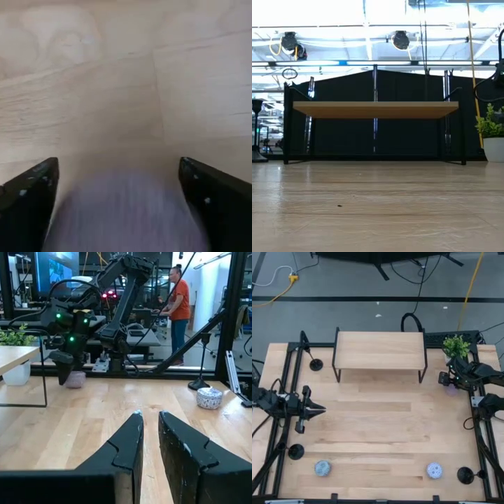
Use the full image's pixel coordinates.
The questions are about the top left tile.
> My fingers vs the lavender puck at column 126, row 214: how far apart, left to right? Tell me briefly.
0.5 centimeters to the right, approximately.
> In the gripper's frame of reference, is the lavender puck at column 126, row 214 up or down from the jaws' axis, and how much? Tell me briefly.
Nudge it 2.6 centimeters down.
